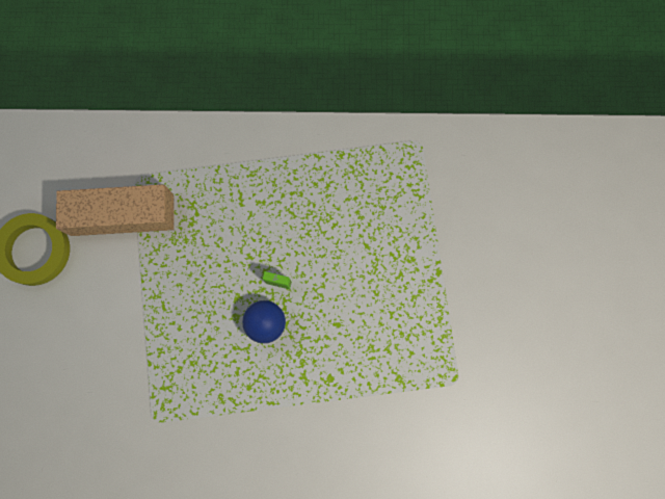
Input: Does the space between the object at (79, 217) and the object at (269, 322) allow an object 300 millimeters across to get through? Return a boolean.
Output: False
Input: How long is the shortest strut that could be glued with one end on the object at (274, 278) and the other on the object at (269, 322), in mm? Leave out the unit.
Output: 28
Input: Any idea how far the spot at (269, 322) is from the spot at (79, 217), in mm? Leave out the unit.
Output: 340
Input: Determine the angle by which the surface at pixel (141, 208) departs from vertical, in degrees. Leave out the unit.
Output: 90
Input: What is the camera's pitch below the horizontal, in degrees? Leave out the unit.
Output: 80
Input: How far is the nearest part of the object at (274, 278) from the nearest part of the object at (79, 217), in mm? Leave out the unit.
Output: 173
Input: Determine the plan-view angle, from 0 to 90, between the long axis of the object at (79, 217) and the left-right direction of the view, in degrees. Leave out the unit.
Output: 3
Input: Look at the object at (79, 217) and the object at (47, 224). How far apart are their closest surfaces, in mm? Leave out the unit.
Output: 6
